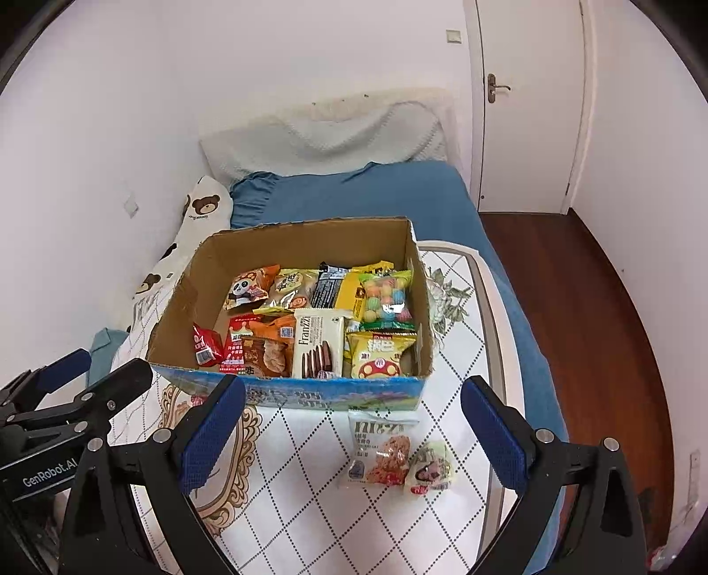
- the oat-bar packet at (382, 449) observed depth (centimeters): 27.7
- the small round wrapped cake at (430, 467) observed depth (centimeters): 25.5
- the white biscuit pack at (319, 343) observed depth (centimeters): 32.3
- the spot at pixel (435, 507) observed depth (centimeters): 22.9
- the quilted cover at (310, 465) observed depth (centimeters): 28.0
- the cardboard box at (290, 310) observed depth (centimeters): 37.2
